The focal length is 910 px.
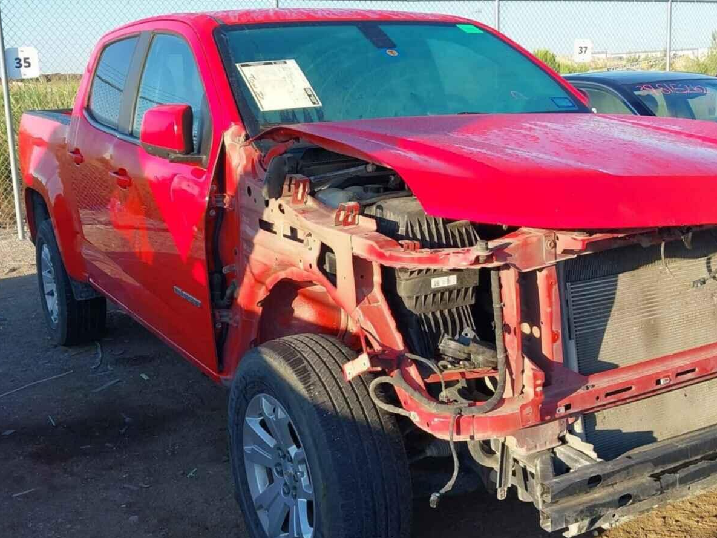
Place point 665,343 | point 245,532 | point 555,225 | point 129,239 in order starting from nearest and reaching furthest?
1. point 555,225
2. point 665,343
3. point 245,532
4. point 129,239

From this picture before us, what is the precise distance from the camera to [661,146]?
292 cm

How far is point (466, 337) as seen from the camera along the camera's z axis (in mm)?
2775

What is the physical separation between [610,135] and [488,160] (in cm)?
75

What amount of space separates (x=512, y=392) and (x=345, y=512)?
24.0 inches

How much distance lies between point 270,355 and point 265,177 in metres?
0.67

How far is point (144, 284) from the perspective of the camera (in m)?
4.44

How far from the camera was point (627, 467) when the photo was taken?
2.52m

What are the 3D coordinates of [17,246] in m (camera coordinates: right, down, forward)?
(-3.57, -0.24, 9.56)

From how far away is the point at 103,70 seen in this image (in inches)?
199

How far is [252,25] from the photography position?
4.02 metres

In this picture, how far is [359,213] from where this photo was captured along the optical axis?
9.34ft

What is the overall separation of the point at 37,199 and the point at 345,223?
398cm

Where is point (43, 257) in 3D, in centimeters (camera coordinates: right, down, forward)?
(-212, -8, 614)

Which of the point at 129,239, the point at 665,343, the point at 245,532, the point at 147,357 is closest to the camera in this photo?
the point at 665,343

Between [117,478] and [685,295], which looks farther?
[117,478]

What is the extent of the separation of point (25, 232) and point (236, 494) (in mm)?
7284

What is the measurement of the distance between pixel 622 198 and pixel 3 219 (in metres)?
9.69

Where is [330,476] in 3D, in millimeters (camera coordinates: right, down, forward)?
(-83, 609, 2674)

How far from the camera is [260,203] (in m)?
3.31

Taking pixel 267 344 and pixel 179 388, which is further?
pixel 179 388

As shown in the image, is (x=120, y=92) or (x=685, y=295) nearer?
(x=685, y=295)

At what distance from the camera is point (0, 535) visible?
372 cm
